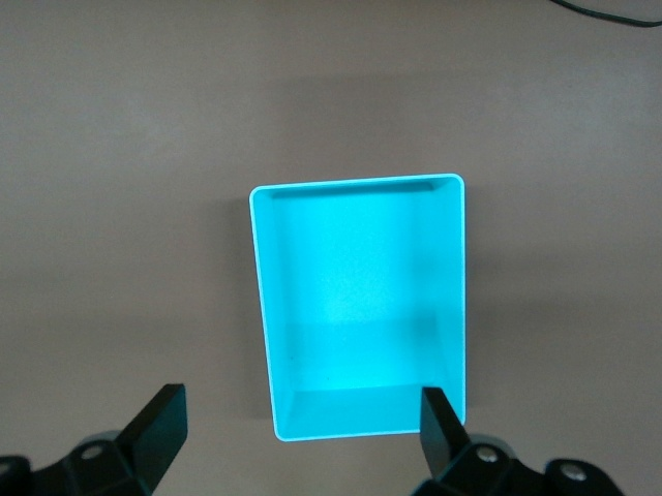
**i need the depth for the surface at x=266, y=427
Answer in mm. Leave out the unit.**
590

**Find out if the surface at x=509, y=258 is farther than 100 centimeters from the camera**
No.

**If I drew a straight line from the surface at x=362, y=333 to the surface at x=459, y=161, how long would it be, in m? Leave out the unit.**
0.268

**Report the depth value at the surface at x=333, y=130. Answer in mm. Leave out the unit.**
519

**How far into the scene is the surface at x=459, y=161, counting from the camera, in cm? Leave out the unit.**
52.5

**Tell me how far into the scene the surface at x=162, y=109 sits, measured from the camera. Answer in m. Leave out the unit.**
0.515

